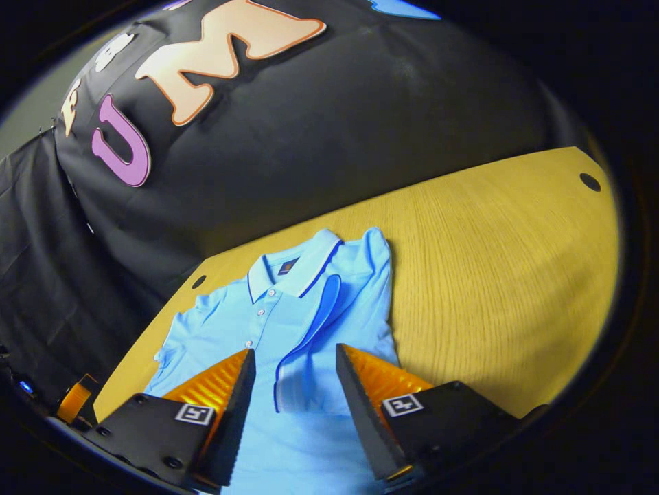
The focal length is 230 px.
the spot at pixel column 432, row 306 depth from viewpoint: 17.7 centimetres
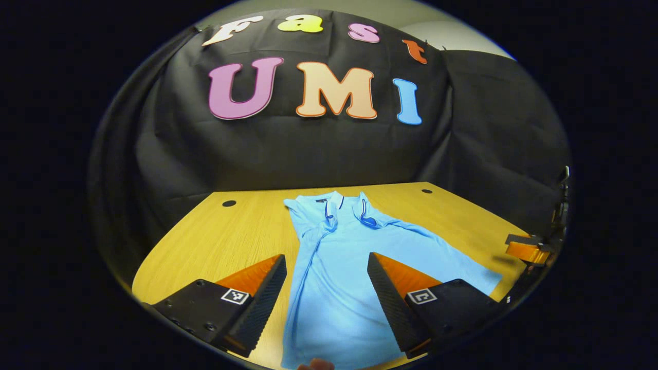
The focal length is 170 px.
the spot at pixel column 381, row 80 depth from viewpoint: 55.2 centimetres
